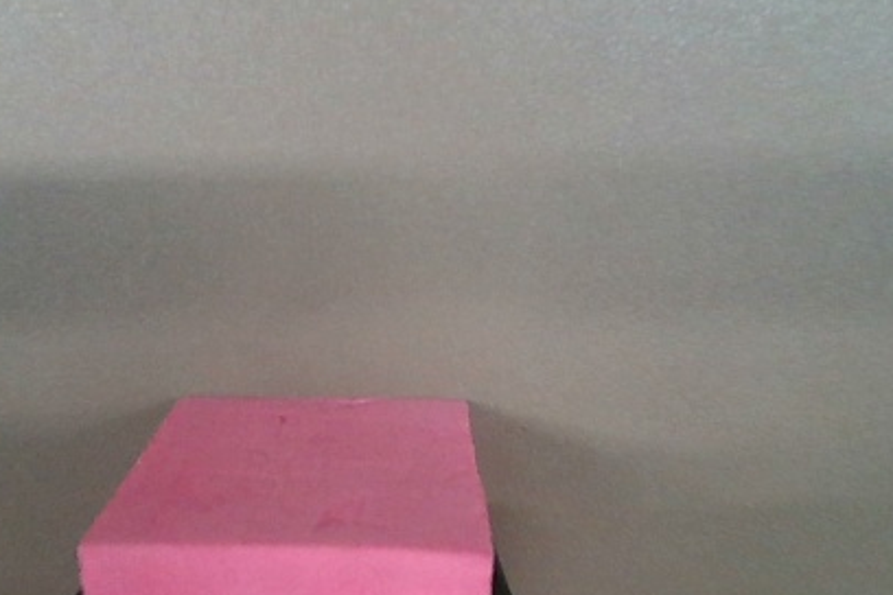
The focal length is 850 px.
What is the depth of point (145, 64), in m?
0.159
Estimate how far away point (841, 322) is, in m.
0.161
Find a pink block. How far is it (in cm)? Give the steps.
Position in the image: (287, 565)
Edges: (84, 591), (489, 591)
Span in the image = 489 - 84 = 405 px
Physical span ≈ 5.7 cm
Depth = focal length · physical span / span in the image = 850 · 5.7 / 405 = 12.0 cm
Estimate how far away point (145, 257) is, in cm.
16.8
